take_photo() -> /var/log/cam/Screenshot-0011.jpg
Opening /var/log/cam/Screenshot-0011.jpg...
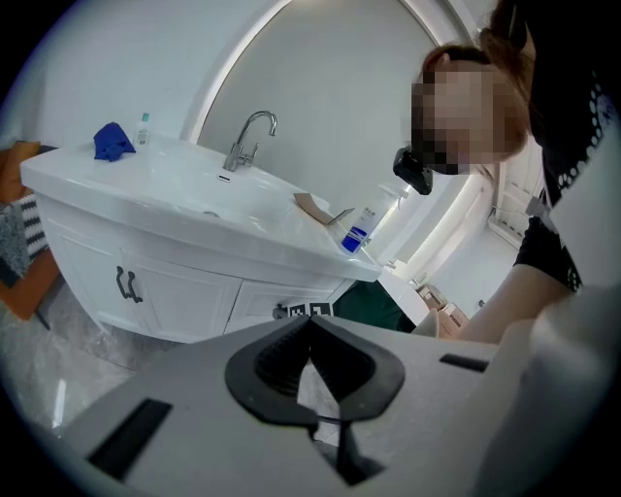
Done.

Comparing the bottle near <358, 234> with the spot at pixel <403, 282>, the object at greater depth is the spot at pixel <403, 282>.
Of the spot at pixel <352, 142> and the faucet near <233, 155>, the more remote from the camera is the spot at pixel <352, 142>.
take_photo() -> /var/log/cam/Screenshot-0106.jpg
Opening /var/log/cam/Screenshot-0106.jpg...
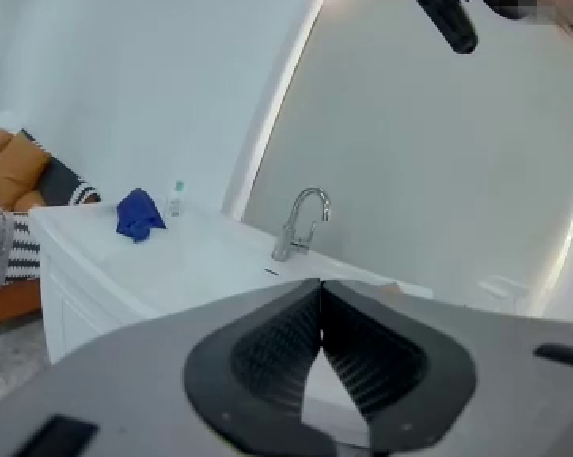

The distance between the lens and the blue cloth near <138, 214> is 61.5 centimeters.
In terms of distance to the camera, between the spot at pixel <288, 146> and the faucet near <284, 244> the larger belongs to the spot at pixel <288, 146>.
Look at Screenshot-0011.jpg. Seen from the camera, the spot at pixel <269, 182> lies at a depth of 60.0 centimeters.
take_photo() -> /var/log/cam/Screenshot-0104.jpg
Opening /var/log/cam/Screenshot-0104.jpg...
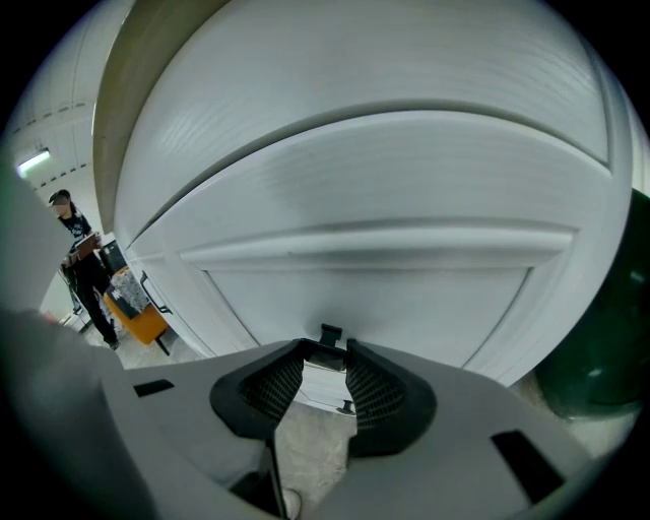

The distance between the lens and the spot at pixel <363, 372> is 8.3 centimeters.
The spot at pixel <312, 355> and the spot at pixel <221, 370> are 6.0 centimeters apart.
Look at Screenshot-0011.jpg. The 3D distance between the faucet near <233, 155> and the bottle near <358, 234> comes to 52.4 centimeters.
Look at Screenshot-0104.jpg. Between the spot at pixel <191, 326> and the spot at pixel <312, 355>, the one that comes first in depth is the spot at pixel <312, 355>.
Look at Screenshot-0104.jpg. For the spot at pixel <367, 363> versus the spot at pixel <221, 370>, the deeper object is the spot at pixel <367, 363>.
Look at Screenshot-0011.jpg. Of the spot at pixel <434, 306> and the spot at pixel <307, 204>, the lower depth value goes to the spot at pixel <307, 204>.
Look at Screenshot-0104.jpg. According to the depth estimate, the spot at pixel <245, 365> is 6.3 centimeters from the camera.
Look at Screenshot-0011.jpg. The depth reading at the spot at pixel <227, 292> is 35.1 centimeters.
